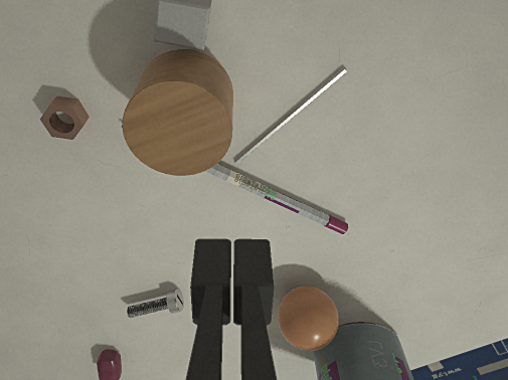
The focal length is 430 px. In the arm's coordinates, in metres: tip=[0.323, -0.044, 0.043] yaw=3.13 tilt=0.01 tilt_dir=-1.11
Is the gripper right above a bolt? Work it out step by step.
Bolt: pixel (168, 302)
Going straight down, the gripper lands at: (234, 98)
Error right in the picture: about -0.043 m
Error up in the picture: about -0.147 m
Picture right, in the arm's axes = (cos(yaw), sin(yaw)) = (cos(3.13), sin(3.13)) = (-1.000, 0.012)
Picture up, in the arm's axes = (-sin(yaw), cos(yaw)) = (-0.012, -1.000)
Move = error right * picture right + error up * picture up = -0.043 * (-1.000, 0.012) + (-0.147) * (-0.012, -1.000) = (0.045, 0.146) m
Target = tip + move = (0.323, -0.044) + (0.045, 0.146) = (0.368, 0.102) m
Distance to move = sqrt(0.045^2 + 0.146^2) = 0.153 m
Lined up (within 0.02 m)? 0.153 >= 0.02, so no
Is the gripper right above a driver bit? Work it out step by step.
Driver bit: pixel (291, 115)
Going straight down, the gripper lands at: (234, 98)
Error right in the picture: about 0.029 m
Error up in the picture: about -0.008 m
Picture right, in the arm's axes = (cos(yaw), sin(yaw)) = (cos(3.13), sin(3.13)) = (-1.000, 0.012)
Picture up, in the arm's axes = (-sin(yaw), cos(yaw)) = (-0.012, -1.000)
Move = error right * picture right + error up * picture up = 0.029 * (-1.000, 0.012) + (-0.008) * (-0.012, -1.000) = (-0.029, 0.008) m
Target = tip + move = (0.323, -0.044) + (-0.029, 0.008) = (0.294, -0.036) m
Distance to move = sqrt((-0.029)^2 + 0.008^2) = 0.030 m
Lined up (within 0.02 m)? 0.030 >= 0.02, so no
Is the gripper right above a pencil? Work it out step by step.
Pencil: pixel (279, 198)
Going straight down, the gripper lands at: (234, 98)
Error right in the picture: about 0.026 m
Error up in the picture: about -0.061 m
Picture right, in the arm's axes = (cos(yaw), sin(yaw)) = (cos(3.13), sin(3.13)) = (-1.000, 0.012)
Picture up, in the arm's axes = (-sin(yaw), cos(yaw)) = (-0.012, -1.000)
Move = error right * picture right + error up * picture up = 0.026 * (-1.000, 0.012) + (-0.061) * (-0.012, -1.000) = (-0.025, 0.061) m
Target = tip + move = (0.323, -0.044) + (-0.025, 0.061) = (0.298, 0.017) m
Distance to move = sqrt((-0.025)^2 + 0.061^2) = 0.066 m
Lined up (within 0.02 m)? 0.066 >= 0.02, so no
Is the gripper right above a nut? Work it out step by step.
Nut: pixel (60, 126)
Going straight down, the gripper lands at: (234, 98)
Error right in the picture: about -0.093 m
Error up in the picture: about -0.016 m
Picture right, in the arm's axes = (cos(yaw), sin(yaw)) = (cos(3.13), sin(3.13)) = (-1.000, 0.012)
Picture up, in the arm's axes = (-sin(yaw), cos(yaw)) = (-0.012, -1.000)
Move = error right * picture right + error up * picture up = -0.093 * (-1.000, 0.012) + (-0.016) * (-0.012, -1.000) = (0.093, 0.015) m
Target = tip + move = (0.323, -0.044) + (0.093, 0.015) = (0.416, -0.029) m
Distance to move = sqrt(0.093^2 + 0.015^2) = 0.094 m
Lined up (within 0.02 m)? 0.094 >= 0.02, so no
